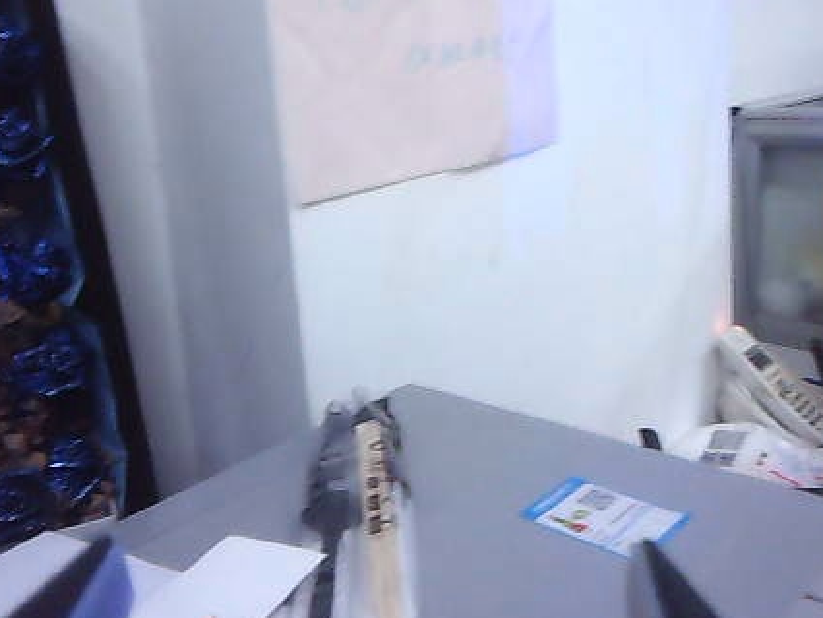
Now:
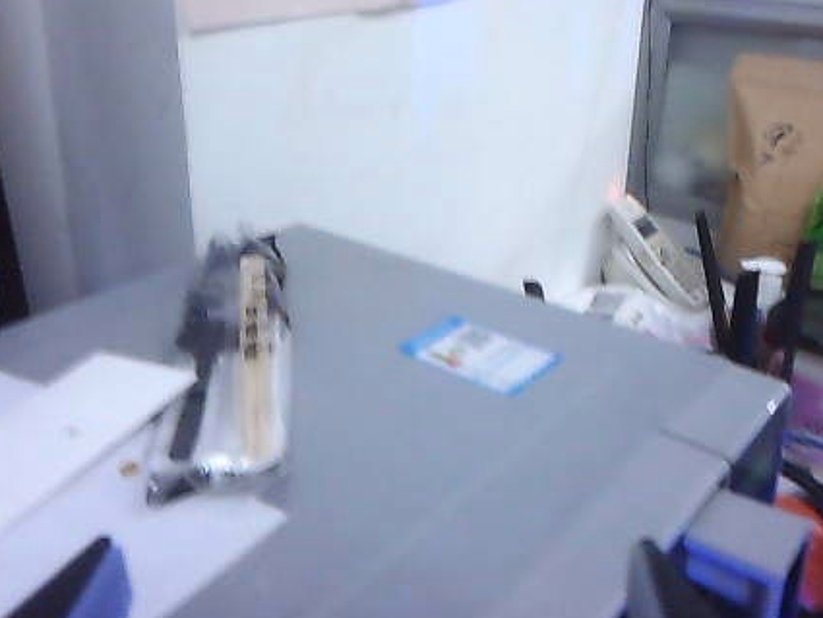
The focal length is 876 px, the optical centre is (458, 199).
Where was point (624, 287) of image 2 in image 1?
[743, 424]
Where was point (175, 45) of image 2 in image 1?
[286, 219]
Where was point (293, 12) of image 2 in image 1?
[391, 178]
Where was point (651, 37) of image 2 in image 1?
[740, 163]
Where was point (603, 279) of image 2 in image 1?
[719, 417]
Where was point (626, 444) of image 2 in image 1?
[771, 613]
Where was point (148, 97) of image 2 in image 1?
[261, 269]
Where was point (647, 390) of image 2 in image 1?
[786, 550]
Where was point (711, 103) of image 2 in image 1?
[811, 224]
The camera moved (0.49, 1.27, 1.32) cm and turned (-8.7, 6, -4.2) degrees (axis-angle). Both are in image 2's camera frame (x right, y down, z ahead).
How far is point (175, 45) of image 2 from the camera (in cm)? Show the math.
Match in image 1: (286, 219)
Lens distortion: small
With the camera's turn undone = (286, 219) rotated by (8.7, -6, 4.2) degrees = (190, 67)
Parallax in y = 67 - 45 = 22 px
Pixels from centre = 67 - 199 = -132 px
Depth = (focal length · move down - pixels from centre · move ahead) / parallax = (876 · 1.27 - (-132) · 1.32) / 22 = (1112.52 - (-174.24)) / 22 = 1286.76 / 22 = 58.5 cm
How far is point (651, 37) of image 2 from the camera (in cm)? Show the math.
Match in image 1: (740, 163)
Lens distortion: small
With the camera's turn undone = (740, 163) rotated by (8.7, -6, 4.2) degrees = (652, 48)
Parallax in y = 48 - 37 = 11 px
Pixels from centre = 48 - 199 = -151 px
Depth = (focal length · move down - pixels from centre · move ahead) / parallax = (876 · 1.27 - (-151) · 1.32) / 11 = (1112.52 - (-199.32)) / 11 = 1311.84 / 11 = 119.3 cm
